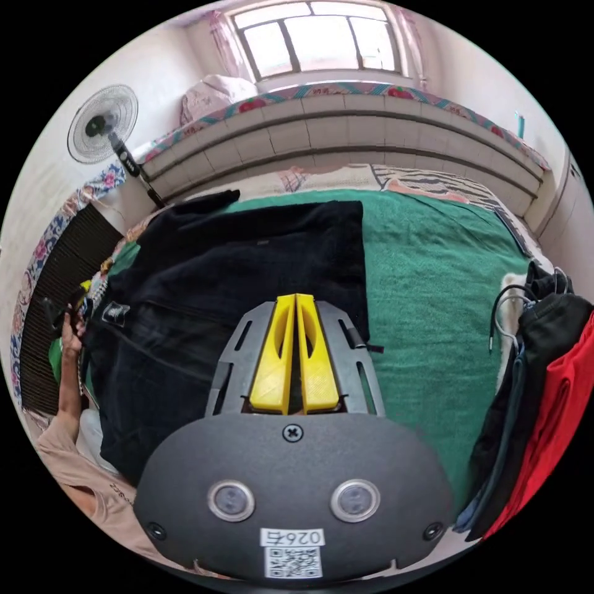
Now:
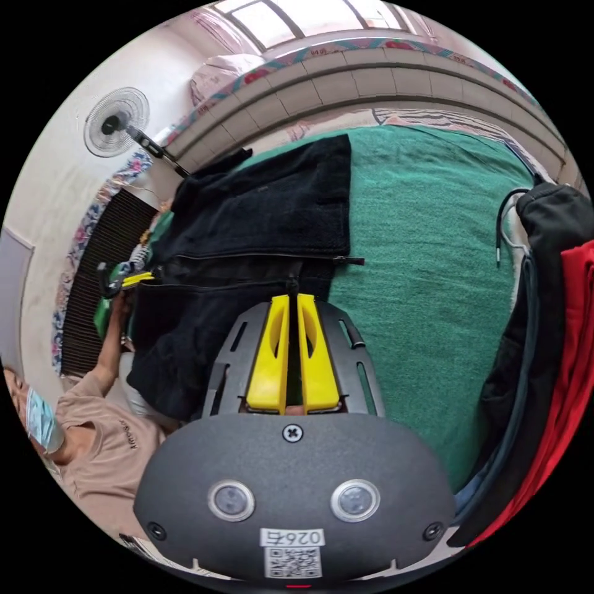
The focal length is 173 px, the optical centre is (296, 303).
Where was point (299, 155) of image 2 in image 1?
[306, 213]
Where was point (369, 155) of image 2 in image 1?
[380, 231]
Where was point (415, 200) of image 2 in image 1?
[429, 293]
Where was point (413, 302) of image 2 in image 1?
[428, 401]
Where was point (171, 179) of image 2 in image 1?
[142, 202]
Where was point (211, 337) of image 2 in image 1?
hidden
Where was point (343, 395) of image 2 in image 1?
on the gripper
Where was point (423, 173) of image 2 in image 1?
[433, 259]
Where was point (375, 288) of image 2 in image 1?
[399, 393]
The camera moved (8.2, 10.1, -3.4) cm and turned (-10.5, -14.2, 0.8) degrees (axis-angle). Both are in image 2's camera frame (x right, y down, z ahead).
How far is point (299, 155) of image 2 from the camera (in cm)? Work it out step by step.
Same point in image 1: (306, 213)
Lens distortion: too large to triangulate
Depth ~ 30.0 cm
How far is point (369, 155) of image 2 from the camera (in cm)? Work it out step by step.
Same point in image 1: (380, 231)
Lens distortion: too large to triangulate
Depth ~ 25.3 cm
